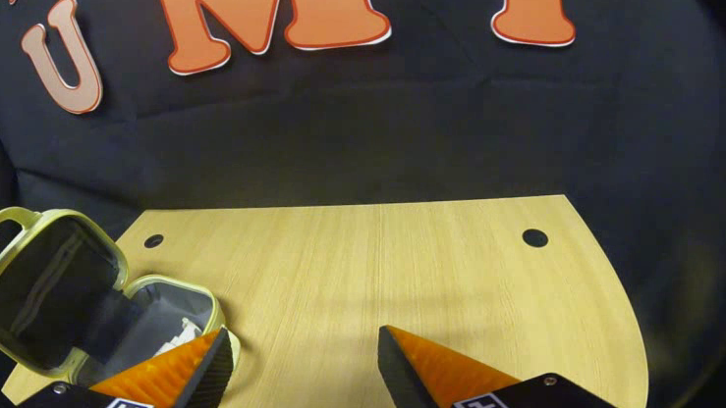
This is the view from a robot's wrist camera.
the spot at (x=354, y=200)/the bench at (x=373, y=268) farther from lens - the spot at (x=354, y=200)
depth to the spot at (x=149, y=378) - 8.0 cm
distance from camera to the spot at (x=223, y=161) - 60.1 cm
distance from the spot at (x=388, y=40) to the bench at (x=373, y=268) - 43.0 cm
